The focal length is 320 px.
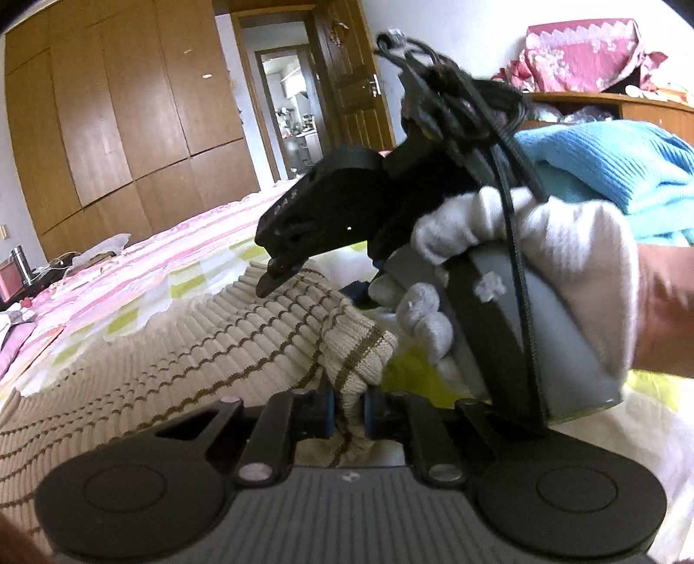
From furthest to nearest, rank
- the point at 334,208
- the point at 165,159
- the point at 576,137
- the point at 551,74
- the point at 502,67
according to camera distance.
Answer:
the point at 165,159
the point at 502,67
the point at 551,74
the point at 576,137
the point at 334,208

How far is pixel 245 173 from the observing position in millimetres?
2110

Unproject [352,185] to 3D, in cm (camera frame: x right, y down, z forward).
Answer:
(0.2, -5.6, 14.9)

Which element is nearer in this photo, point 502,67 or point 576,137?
point 576,137

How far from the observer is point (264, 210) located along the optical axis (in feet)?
2.61

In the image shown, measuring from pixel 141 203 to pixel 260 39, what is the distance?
260.7 cm

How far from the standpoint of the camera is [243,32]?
2402mm

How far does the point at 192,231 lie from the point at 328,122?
2.93 metres

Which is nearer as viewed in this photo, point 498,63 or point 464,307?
point 464,307

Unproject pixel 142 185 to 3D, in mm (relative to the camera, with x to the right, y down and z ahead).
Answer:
(-1382, -772, 1741)

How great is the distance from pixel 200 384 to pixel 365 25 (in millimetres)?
2795

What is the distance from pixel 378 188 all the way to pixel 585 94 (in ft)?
4.01

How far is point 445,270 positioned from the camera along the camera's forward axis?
14.2cm

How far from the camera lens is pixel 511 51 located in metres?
1.29

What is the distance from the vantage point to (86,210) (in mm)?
1564

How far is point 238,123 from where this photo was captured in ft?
6.38

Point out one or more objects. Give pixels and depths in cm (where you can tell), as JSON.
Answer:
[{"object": "open doorway", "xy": [290, 100], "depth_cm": 446.4}, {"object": "blue knit", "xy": [607, 160], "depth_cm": 21.5}, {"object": "pink striped cover", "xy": [129, 269]}]

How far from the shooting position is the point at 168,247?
756 mm
